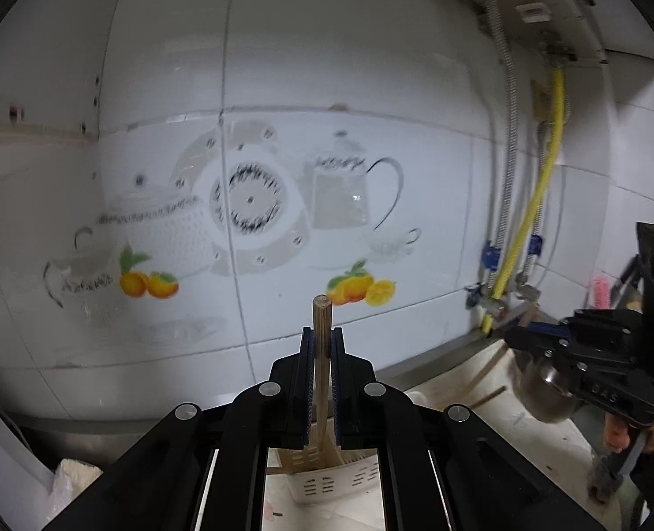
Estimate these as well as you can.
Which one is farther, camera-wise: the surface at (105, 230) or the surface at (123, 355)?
The surface at (123, 355).

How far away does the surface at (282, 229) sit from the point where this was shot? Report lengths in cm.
26.6 cm.

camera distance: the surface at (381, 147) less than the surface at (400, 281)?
Yes.

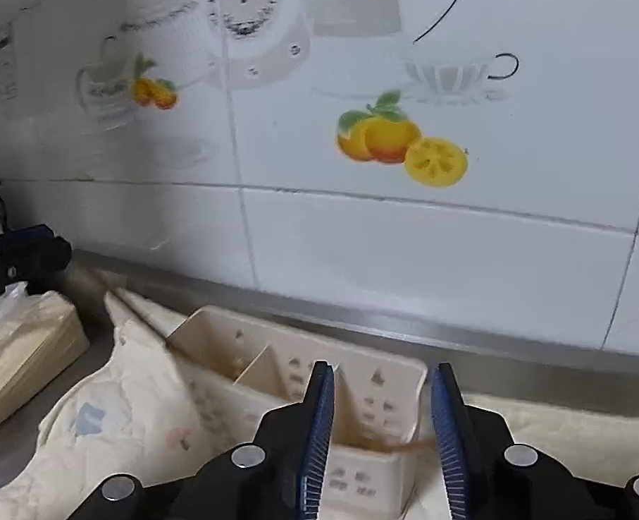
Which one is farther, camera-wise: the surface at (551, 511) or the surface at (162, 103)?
The surface at (162, 103).

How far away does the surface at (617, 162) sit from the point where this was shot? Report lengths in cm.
23.5 cm.

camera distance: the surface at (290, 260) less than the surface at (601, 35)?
No.

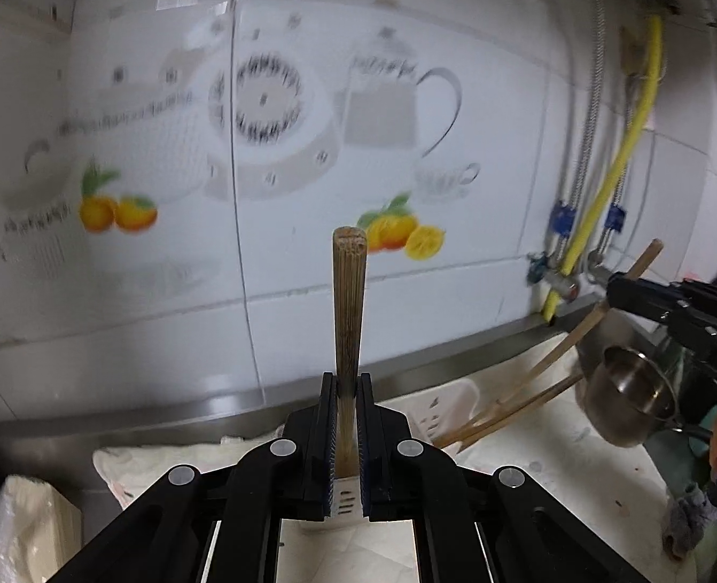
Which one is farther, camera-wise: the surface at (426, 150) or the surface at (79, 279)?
The surface at (426, 150).

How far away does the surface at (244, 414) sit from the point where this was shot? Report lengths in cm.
29.7 cm.

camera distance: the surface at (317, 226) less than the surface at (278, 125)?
No.

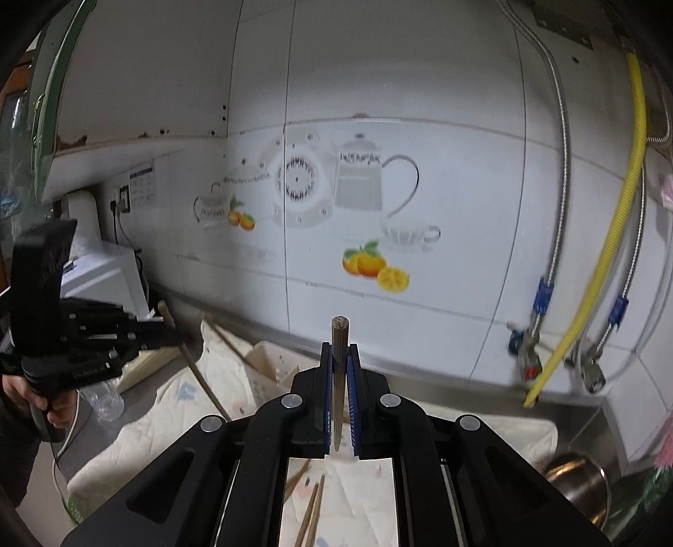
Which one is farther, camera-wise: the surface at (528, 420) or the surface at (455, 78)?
The surface at (528, 420).

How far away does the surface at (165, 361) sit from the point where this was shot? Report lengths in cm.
50.6 cm.

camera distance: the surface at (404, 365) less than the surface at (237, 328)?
Yes.

